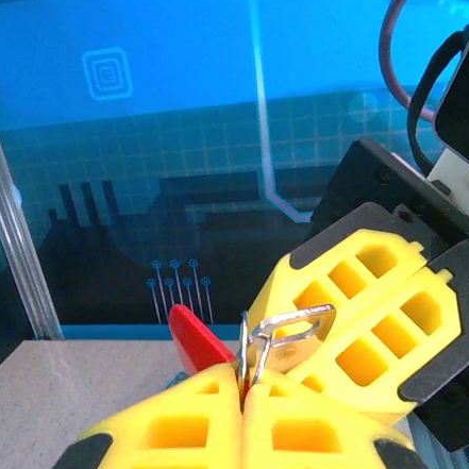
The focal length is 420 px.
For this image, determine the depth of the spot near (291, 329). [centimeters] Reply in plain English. That's 10.3 centimetres.
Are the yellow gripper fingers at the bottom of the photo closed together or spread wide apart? The yellow gripper fingers are closed together.
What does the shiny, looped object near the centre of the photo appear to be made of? Silver-coloured metal
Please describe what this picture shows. The picture shows yellow and black gripper parts with a shiny looped item and a red object near the centre, above a pale speckled surface and in front of a blue backdrop with circuit-like patterns.
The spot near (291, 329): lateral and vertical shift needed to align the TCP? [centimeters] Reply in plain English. 1.2 centimetres right and 0.6 centimetres up in the end effector's frame.
